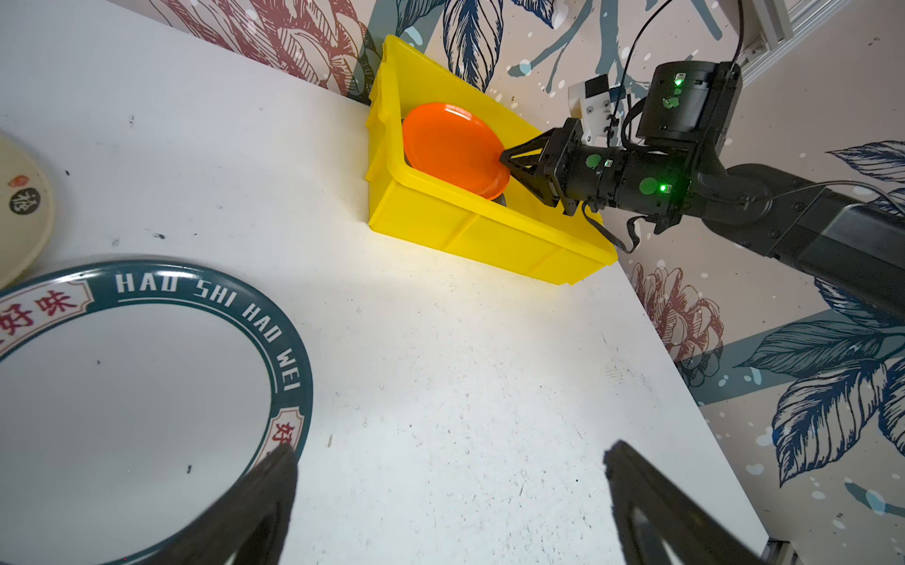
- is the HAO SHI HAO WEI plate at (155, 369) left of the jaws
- yes
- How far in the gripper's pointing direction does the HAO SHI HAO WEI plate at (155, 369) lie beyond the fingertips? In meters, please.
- 0.091 m
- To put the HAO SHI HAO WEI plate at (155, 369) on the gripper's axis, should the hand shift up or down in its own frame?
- down
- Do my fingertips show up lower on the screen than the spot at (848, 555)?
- no
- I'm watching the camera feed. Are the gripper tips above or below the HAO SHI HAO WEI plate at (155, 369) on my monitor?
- below
